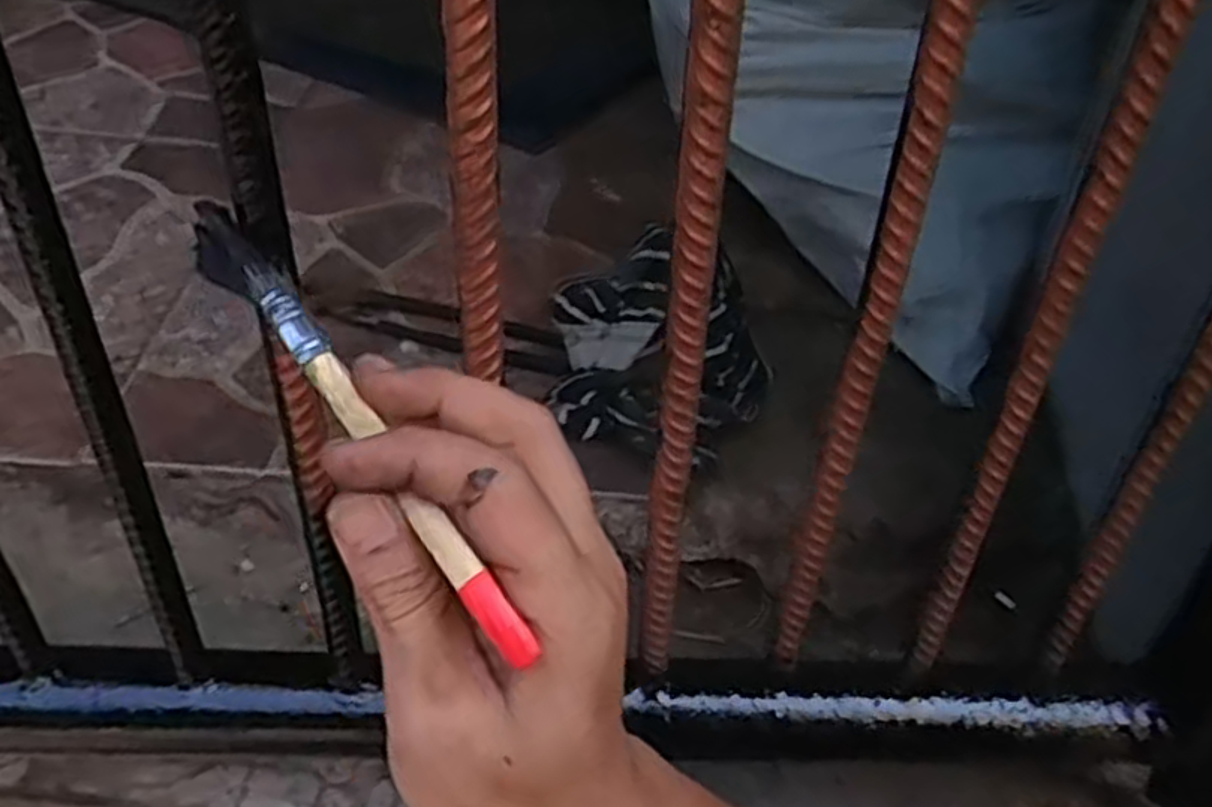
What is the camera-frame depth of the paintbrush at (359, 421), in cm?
25.3
